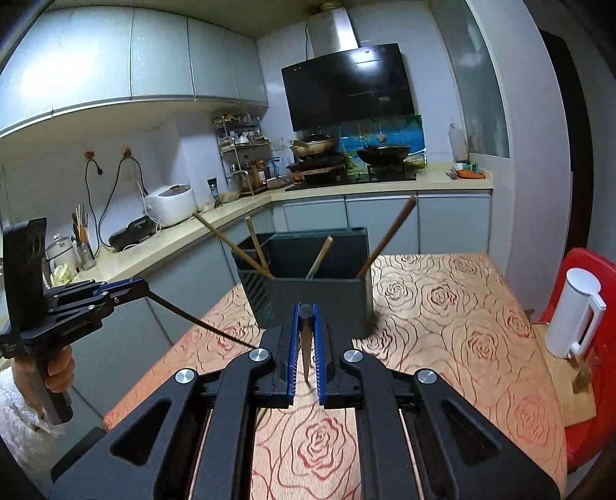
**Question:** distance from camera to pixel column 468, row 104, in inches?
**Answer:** 36.1 inches

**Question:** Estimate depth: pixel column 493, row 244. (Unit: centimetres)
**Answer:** 85.8 centimetres

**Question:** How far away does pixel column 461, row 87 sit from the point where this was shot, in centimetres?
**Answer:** 93.2 centimetres

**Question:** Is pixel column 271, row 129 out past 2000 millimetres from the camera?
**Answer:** no

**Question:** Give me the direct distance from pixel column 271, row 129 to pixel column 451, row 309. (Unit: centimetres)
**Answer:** 180.0 centimetres

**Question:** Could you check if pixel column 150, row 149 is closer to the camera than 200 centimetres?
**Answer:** yes

